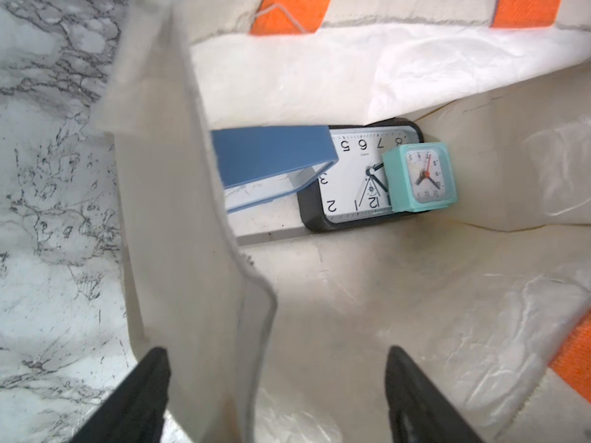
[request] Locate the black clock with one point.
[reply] (x=354, y=182)
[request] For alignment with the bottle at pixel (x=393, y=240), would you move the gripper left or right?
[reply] No bottle in this image
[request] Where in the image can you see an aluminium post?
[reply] Not in the image
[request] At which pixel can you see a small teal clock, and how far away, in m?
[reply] (x=420, y=178), 0.318 m
